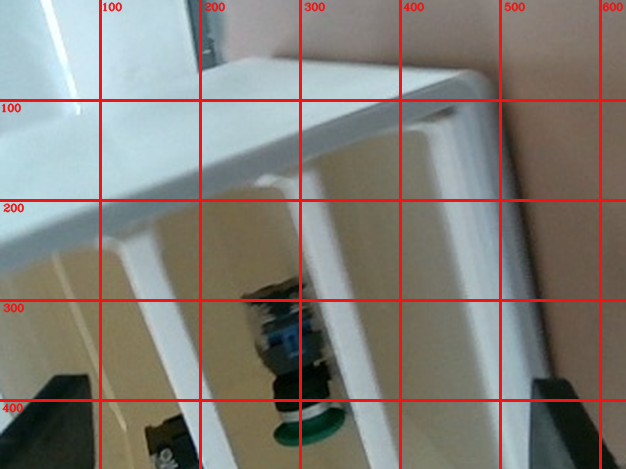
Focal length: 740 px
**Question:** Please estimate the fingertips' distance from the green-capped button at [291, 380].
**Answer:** I estimate 228 millimeters.

